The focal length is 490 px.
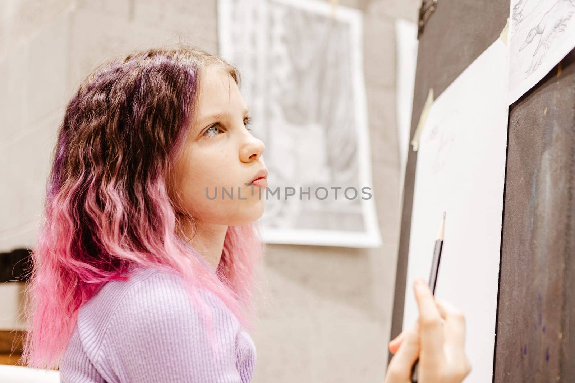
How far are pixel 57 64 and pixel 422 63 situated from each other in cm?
93

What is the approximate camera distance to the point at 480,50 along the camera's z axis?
631 millimetres

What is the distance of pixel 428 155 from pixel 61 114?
91 centimetres

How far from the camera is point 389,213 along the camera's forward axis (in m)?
1.75

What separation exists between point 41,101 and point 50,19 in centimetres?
22

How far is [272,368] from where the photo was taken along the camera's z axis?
4.95 feet

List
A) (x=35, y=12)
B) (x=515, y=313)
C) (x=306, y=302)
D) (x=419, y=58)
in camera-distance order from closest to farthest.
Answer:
(x=515, y=313) → (x=419, y=58) → (x=35, y=12) → (x=306, y=302)

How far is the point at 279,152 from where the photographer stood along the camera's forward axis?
1.57 m

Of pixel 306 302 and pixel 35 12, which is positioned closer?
pixel 35 12

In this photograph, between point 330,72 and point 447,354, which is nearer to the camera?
point 447,354

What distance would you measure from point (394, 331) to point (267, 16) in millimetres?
1127

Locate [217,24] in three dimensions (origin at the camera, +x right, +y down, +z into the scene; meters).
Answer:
(-0.22, -0.52, 1.53)

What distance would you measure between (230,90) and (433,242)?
373 mm

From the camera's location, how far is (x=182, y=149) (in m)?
0.57

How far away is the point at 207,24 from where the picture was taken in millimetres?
1520

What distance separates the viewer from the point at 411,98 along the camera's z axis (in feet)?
5.98

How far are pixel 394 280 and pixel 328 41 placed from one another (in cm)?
85

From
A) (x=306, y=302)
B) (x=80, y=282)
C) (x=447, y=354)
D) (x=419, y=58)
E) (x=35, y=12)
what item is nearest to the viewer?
(x=447, y=354)

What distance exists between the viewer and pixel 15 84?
130 cm

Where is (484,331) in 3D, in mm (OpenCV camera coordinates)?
(218, 154, 543)

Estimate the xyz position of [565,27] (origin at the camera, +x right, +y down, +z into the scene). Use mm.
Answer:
(239, -141, 423)

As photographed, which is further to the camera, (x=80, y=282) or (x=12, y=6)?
(x=12, y=6)

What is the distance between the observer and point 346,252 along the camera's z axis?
1.64 m
